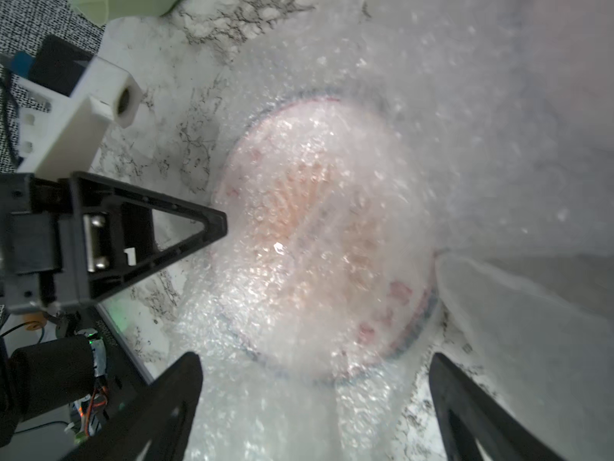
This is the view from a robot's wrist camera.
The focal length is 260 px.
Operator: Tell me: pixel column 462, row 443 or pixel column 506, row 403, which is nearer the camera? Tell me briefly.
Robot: pixel column 462, row 443
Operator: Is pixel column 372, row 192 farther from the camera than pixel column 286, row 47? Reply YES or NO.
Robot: NO
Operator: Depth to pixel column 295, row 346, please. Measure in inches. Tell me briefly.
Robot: Depth: 7.4 inches.
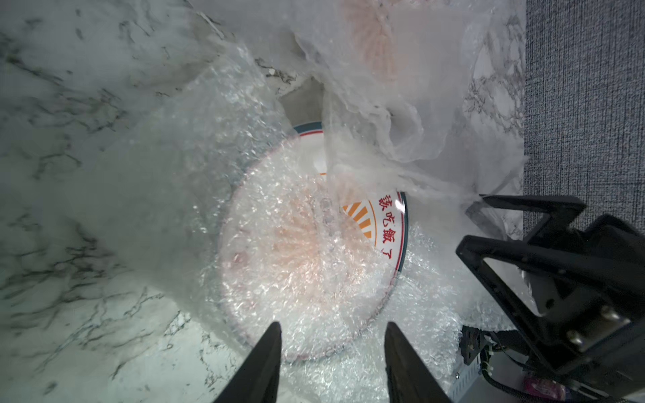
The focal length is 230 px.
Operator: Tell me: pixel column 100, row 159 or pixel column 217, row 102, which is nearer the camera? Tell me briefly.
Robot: pixel column 100, row 159
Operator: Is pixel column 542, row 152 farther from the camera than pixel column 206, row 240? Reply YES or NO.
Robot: YES
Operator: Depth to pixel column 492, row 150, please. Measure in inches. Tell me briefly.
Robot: Depth: 16.3 inches.
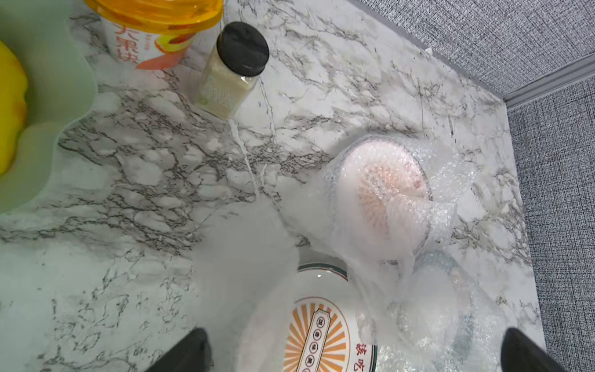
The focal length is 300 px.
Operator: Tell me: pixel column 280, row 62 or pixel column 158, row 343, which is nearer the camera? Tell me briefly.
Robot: pixel column 158, row 343
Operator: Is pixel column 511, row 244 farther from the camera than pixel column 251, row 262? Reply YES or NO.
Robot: YES
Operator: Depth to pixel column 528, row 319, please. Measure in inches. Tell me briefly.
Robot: Depth: 23.2 inches.
